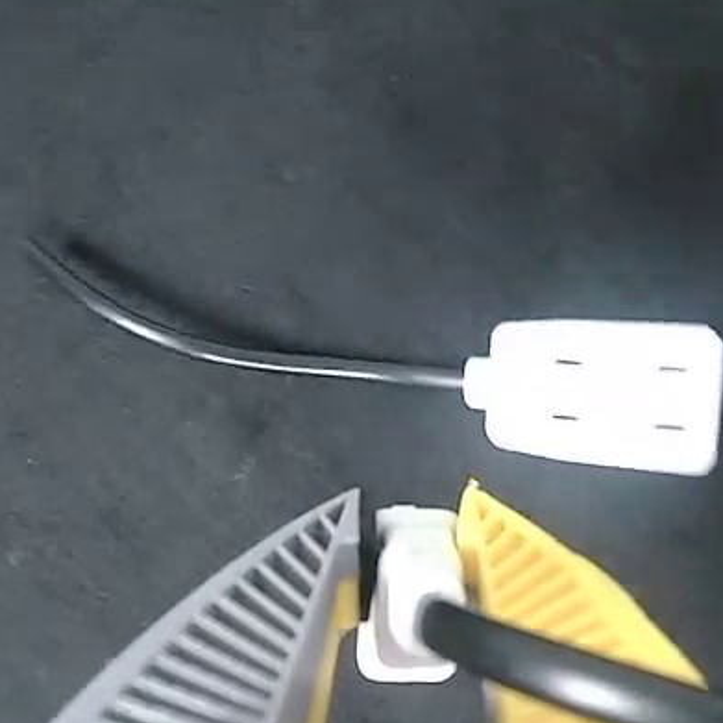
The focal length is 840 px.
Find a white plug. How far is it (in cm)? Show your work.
Location: (600, 392)
Opposite edges: (465, 378), (719, 402)
Size in the image = sqrt((719 - 465)^2 + (402 - 378)^2) = 255 px
True size ≈ 5.7 cm
Depth = focal length * true size / size in the image = 840 * 5.7 / 255 = 18.8 cm
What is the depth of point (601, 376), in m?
0.18
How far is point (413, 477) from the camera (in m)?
0.21
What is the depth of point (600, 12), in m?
0.19
